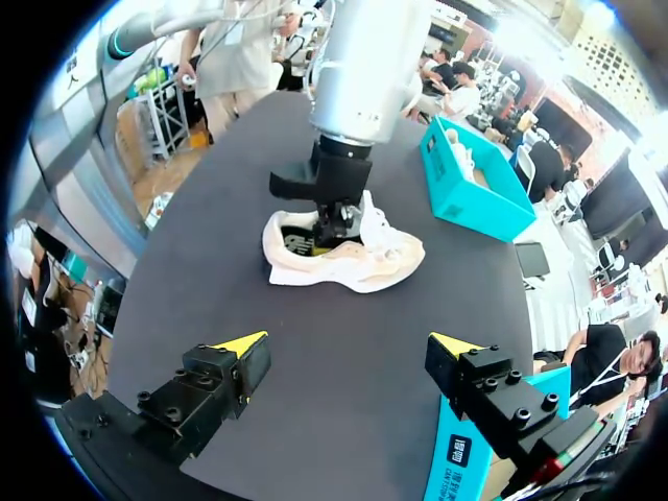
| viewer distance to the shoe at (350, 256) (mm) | 320 |
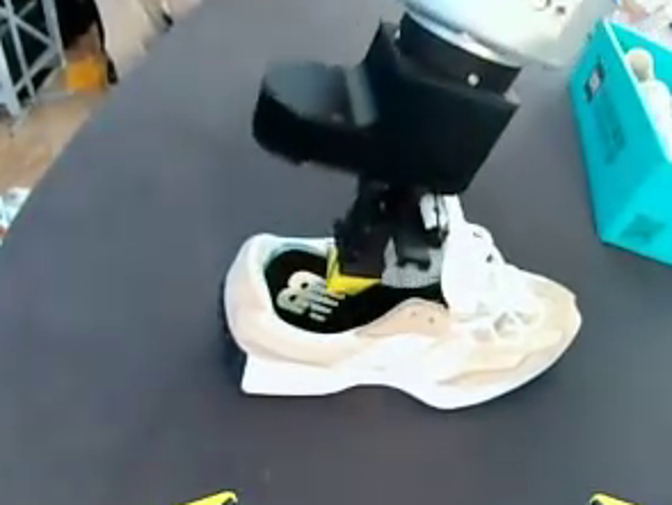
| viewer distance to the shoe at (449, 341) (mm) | 319 |
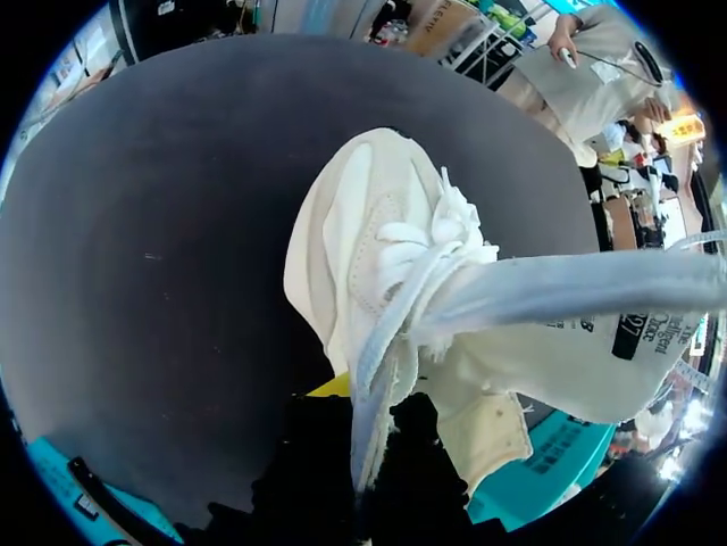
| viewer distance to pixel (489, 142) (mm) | 285 |
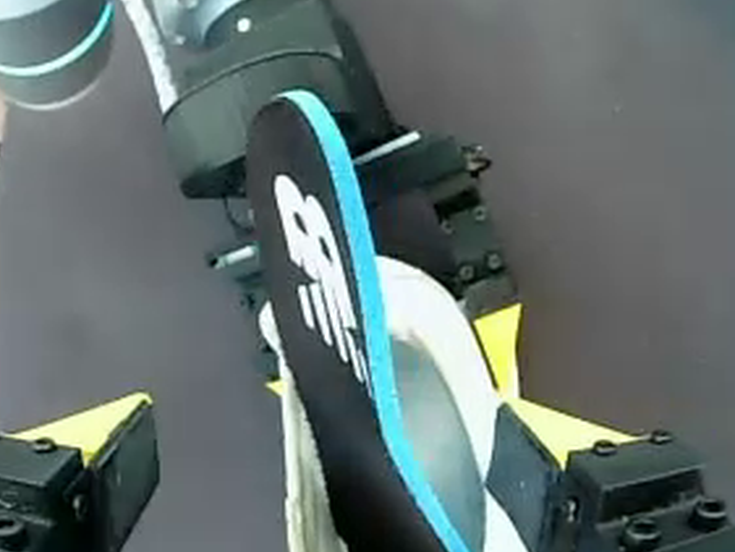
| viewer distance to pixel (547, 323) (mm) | 258 |
